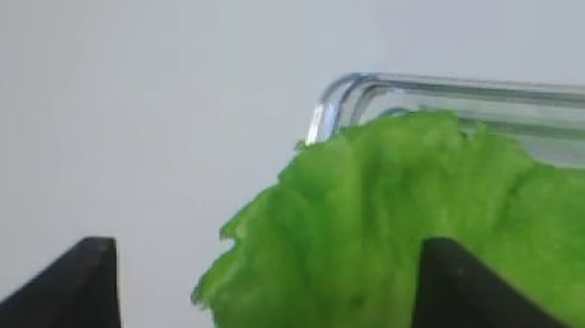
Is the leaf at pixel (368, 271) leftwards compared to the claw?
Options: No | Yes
No
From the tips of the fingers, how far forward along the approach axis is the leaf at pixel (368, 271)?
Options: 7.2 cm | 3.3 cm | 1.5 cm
3.3 cm
